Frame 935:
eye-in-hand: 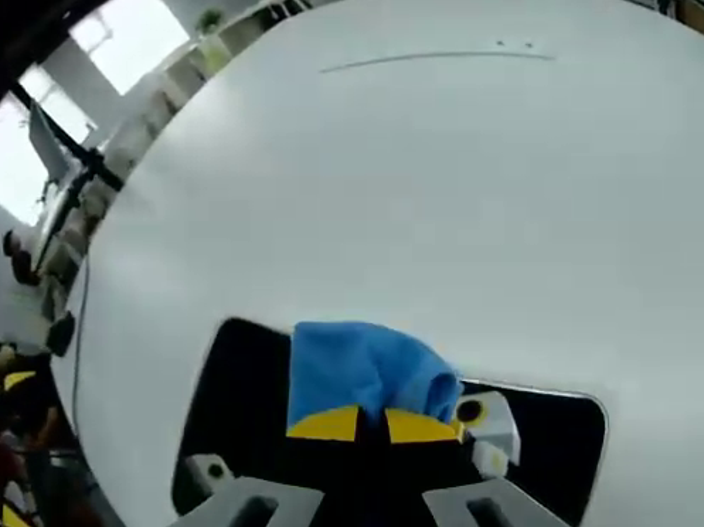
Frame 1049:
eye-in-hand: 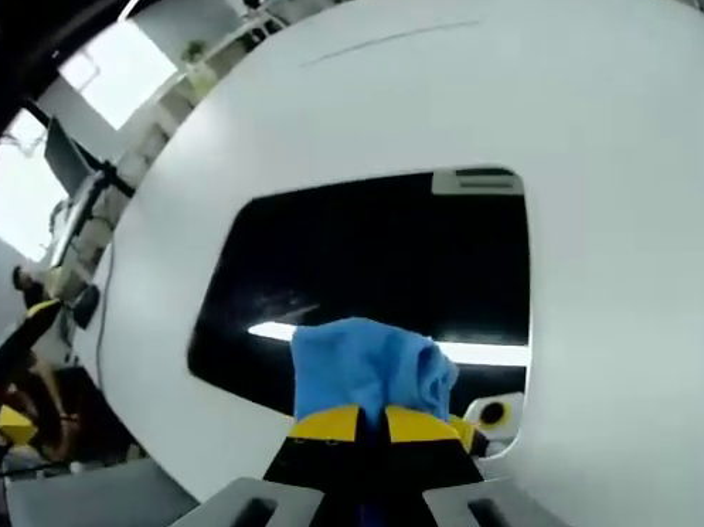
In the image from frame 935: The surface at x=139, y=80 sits 303.5 cm from the camera.
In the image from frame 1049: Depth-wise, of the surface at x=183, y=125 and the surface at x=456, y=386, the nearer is the surface at x=456, y=386.
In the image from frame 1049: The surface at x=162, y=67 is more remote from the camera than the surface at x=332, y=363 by 338.7 cm.
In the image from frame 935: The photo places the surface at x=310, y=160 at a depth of 24.4 cm.
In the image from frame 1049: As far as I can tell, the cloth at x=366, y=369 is 11.2 cm from the camera.
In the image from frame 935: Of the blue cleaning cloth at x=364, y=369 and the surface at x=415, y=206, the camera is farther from the surface at x=415, y=206.
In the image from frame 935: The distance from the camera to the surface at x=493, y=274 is 14.3 cm.
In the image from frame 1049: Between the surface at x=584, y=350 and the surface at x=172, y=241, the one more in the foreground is the surface at x=584, y=350.
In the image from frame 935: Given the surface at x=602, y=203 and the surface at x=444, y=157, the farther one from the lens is the surface at x=444, y=157.
